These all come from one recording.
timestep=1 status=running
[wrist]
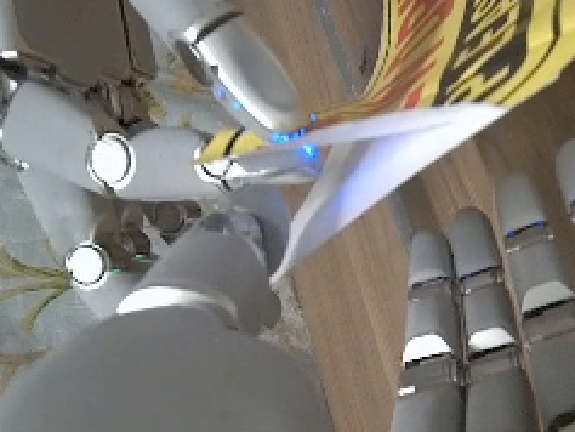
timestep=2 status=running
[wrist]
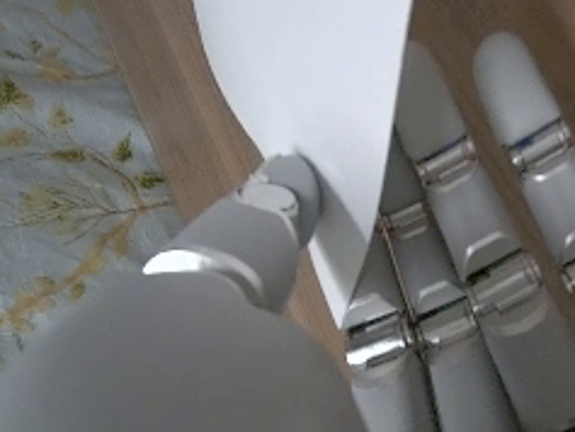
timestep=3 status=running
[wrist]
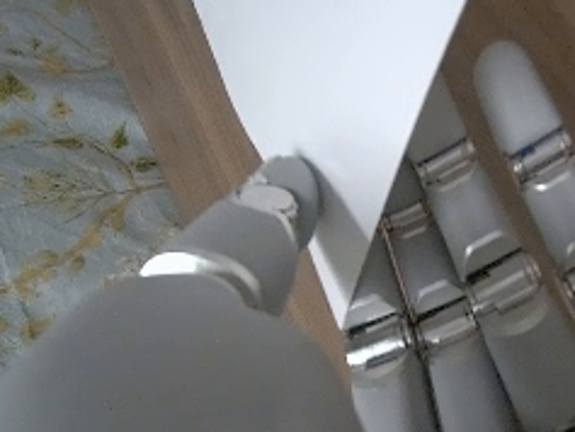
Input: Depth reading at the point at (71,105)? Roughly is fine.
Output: 775 millimetres.
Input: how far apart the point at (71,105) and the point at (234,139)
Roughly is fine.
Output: 387 millimetres.
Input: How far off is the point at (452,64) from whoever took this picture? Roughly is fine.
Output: 213 millimetres.
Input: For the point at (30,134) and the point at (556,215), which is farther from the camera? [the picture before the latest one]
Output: The point at (30,134).
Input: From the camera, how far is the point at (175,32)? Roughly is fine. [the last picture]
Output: 539 millimetres.
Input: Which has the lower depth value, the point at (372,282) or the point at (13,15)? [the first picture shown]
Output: The point at (13,15).
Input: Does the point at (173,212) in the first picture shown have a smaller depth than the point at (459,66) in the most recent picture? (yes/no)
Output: No.
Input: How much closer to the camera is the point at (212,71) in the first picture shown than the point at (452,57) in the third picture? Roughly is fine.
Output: 55 millimetres.
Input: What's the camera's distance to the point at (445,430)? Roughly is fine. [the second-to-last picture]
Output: 101 millimetres.
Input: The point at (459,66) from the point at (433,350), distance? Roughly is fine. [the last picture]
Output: 133 millimetres.
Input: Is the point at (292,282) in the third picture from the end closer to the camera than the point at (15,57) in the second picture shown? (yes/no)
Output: Yes.
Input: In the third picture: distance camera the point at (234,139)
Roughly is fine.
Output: 458 millimetres.
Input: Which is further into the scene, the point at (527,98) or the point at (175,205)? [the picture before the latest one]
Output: The point at (175,205).
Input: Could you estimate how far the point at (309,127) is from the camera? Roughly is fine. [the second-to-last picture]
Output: 135 millimetres.
